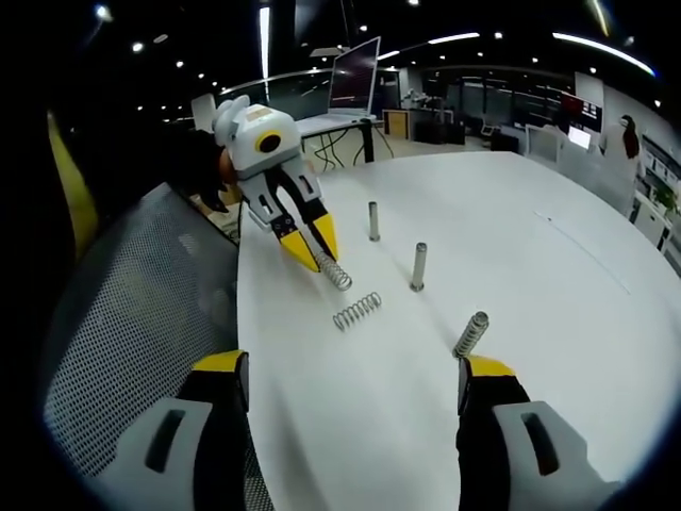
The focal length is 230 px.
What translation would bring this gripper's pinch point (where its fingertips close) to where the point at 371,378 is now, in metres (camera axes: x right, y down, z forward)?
(0.016, 0.041, 0.050)

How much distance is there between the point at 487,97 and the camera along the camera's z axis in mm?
3066

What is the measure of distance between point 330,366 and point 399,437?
0.293 feet

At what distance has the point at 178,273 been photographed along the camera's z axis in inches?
8.34

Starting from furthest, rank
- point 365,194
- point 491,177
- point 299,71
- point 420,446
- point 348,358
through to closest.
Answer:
point 299,71
point 491,177
point 365,194
point 348,358
point 420,446

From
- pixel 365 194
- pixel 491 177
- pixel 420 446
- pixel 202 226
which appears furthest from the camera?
pixel 491 177

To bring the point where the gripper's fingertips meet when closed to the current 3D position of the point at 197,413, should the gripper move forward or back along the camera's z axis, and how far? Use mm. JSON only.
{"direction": "back", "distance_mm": 74}

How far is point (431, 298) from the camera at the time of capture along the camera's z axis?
236 millimetres

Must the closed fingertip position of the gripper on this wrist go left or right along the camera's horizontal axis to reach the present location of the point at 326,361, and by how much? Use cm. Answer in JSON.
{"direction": "left", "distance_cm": 2.5}

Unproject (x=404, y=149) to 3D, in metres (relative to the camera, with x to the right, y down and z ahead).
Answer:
(1.047, -2.051, 3.774)

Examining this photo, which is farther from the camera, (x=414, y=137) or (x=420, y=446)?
(x=414, y=137)

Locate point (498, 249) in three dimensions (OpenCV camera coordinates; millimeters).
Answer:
(224, -14, 285)

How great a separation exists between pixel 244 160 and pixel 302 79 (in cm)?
556.9

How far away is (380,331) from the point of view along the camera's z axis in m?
0.213

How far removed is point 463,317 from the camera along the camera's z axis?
0.210 m

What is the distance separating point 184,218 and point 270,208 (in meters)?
0.162

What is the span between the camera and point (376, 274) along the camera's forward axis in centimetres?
27.7

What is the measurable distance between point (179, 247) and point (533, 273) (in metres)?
0.480

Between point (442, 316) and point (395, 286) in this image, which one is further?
point (395, 286)

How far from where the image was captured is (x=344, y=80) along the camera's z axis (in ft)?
1.875

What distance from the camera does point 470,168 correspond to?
0.582m

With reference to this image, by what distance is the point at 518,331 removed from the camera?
181mm

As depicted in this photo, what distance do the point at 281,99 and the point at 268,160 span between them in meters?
5.494

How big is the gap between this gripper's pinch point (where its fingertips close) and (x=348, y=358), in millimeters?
74

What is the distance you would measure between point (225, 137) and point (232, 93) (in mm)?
5858

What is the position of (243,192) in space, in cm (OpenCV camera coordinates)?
(-11.5, -7.3, 21.8)

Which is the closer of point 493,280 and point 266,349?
point 266,349
